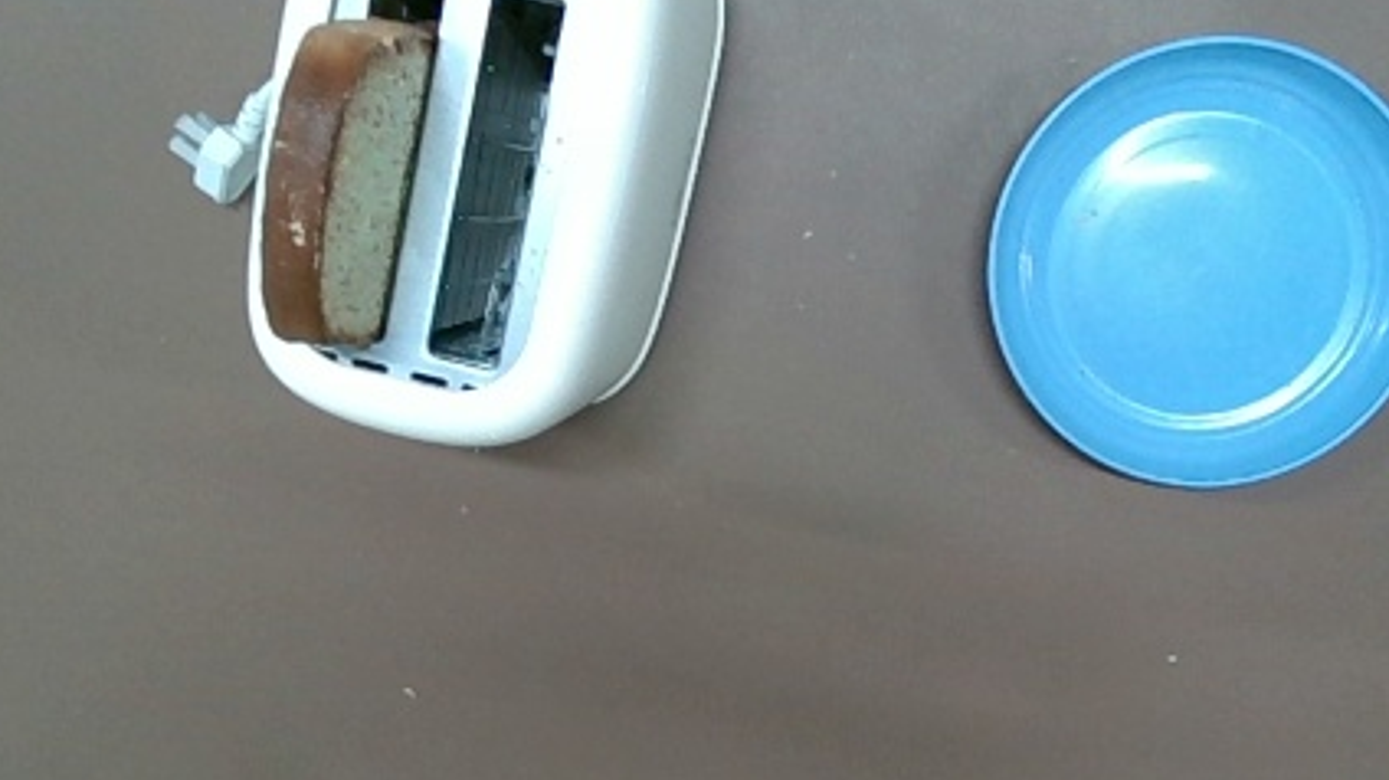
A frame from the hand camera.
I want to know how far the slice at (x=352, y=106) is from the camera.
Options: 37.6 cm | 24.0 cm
37.6 cm
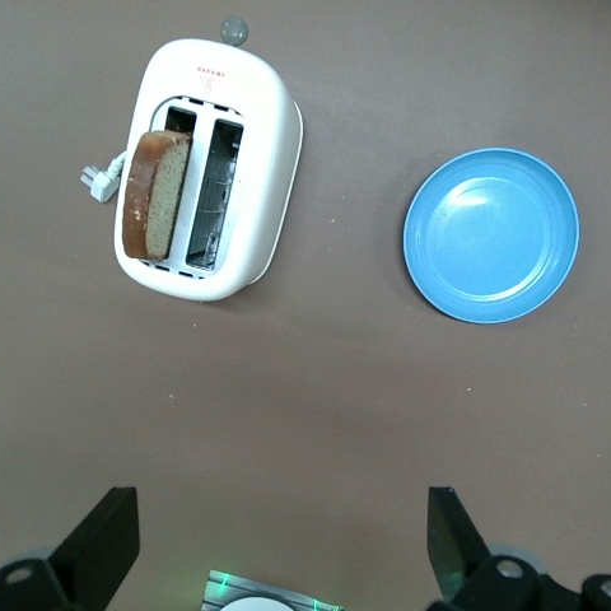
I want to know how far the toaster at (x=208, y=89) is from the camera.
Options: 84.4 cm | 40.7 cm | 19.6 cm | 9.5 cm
40.7 cm
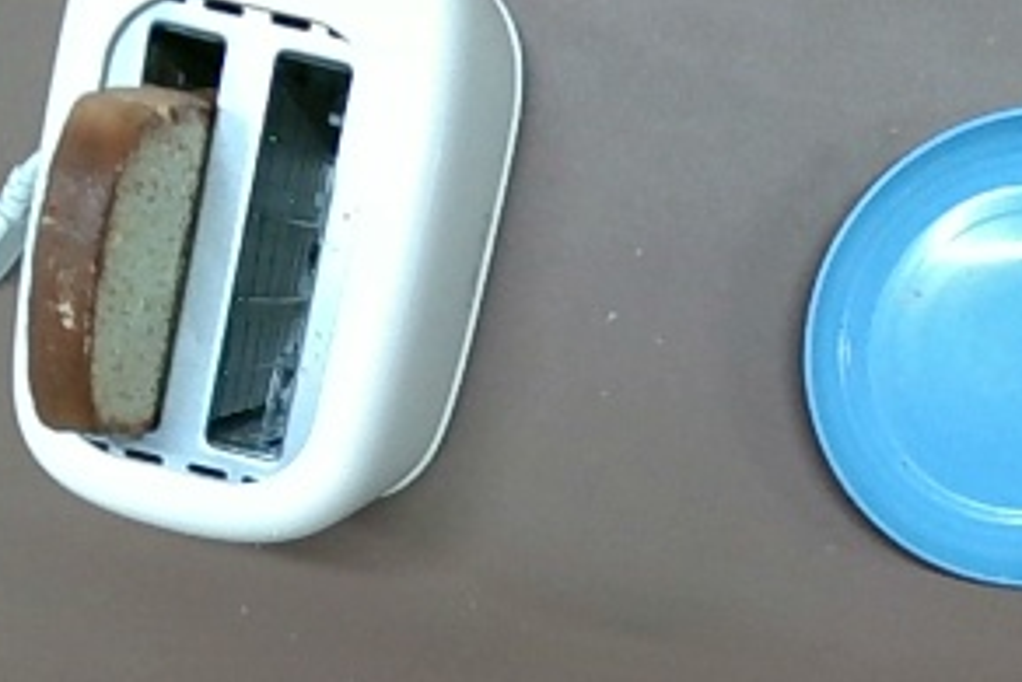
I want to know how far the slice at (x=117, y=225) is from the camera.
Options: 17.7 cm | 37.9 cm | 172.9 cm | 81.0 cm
37.9 cm
